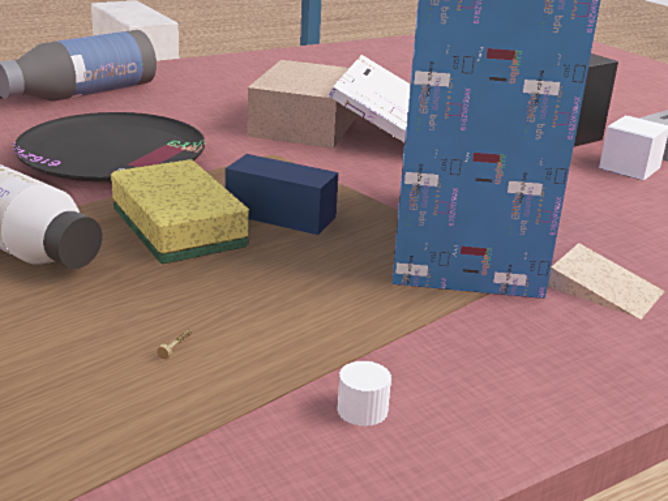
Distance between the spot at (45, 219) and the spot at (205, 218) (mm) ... 90 mm
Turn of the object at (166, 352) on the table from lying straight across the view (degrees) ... 64°
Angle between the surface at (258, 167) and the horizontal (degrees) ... 1°
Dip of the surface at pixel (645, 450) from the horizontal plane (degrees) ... 90°
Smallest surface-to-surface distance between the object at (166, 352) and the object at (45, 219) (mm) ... 86 mm
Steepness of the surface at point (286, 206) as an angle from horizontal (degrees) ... 90°
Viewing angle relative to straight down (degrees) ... 63°
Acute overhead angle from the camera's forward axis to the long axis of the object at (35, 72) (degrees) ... 44°
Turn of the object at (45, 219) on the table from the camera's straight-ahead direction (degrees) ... 55°
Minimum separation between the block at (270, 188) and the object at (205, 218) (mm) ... 6 mm
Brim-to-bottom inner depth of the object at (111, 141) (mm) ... 8 mm
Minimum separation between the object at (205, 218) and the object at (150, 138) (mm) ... 27 mm
